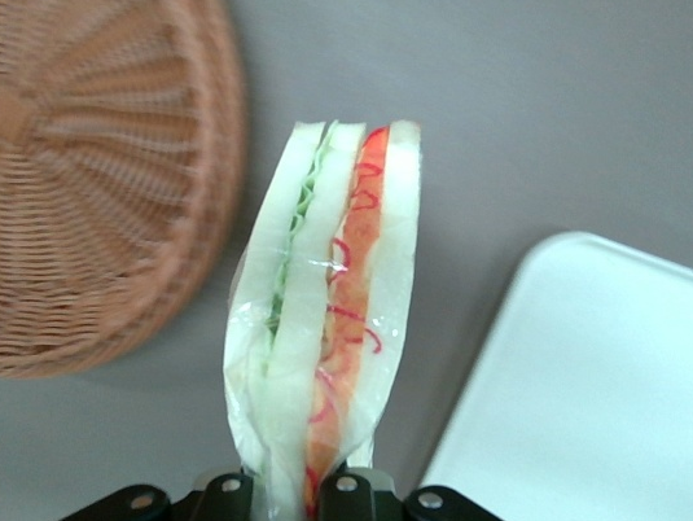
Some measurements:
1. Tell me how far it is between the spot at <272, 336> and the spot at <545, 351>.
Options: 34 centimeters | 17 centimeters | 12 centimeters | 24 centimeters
24 centimeters
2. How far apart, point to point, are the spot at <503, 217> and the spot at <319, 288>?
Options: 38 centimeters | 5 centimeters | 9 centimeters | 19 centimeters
19 centimeters
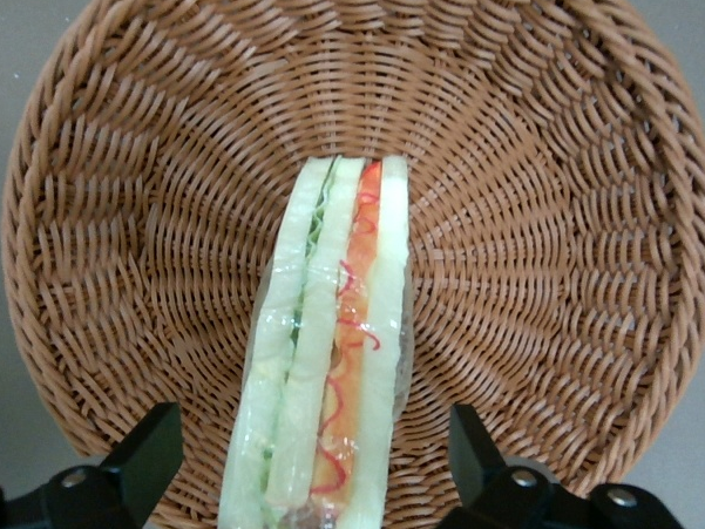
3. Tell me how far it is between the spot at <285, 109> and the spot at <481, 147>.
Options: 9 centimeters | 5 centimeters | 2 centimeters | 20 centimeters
9 centimeters
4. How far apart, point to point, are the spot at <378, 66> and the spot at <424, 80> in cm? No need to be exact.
2 centimeters
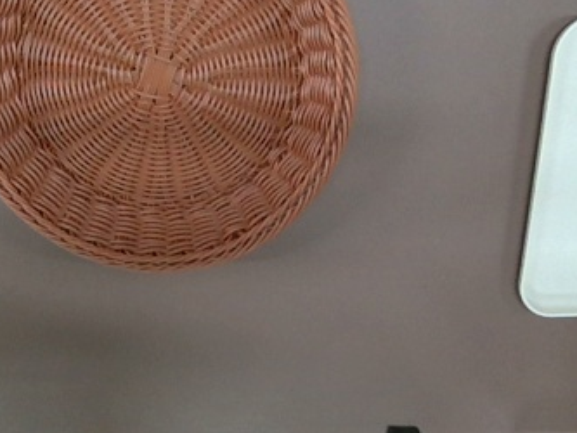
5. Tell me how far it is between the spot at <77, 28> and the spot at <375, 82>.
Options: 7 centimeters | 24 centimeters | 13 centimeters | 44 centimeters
24 centimeters
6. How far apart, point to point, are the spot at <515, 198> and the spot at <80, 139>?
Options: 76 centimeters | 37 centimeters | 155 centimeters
37 centimeters
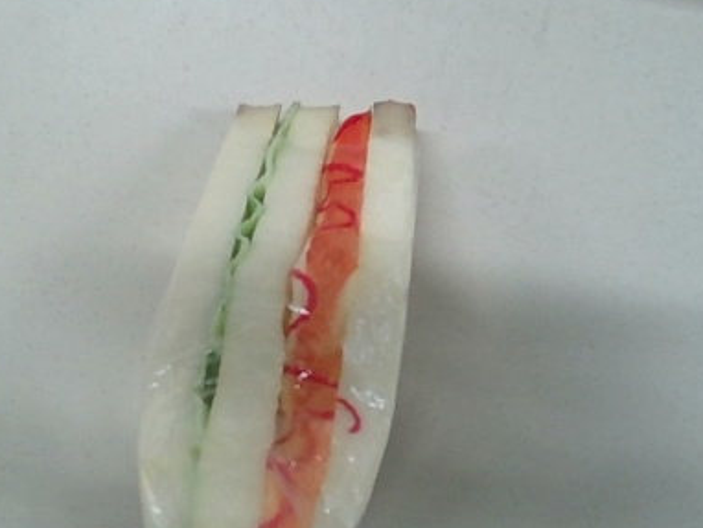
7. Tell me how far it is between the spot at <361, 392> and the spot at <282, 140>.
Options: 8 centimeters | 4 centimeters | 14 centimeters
8 centimeters
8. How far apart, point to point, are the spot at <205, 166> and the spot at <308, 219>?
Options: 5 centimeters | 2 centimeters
5 centimeters
